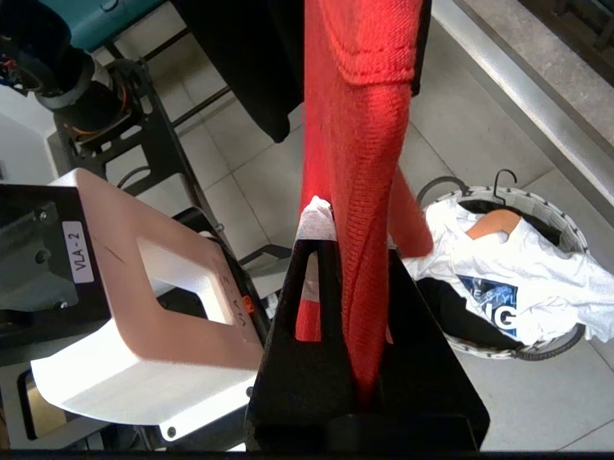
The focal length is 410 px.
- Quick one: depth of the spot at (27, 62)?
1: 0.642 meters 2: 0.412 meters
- 2
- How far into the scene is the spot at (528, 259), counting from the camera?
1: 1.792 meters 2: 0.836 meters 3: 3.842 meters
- 2
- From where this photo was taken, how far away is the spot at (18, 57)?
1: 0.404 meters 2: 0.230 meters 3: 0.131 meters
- 1
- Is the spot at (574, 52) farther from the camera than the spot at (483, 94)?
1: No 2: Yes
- 1
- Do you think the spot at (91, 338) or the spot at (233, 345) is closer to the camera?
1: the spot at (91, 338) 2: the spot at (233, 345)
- 1
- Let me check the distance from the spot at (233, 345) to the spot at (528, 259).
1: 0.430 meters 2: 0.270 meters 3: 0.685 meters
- 3
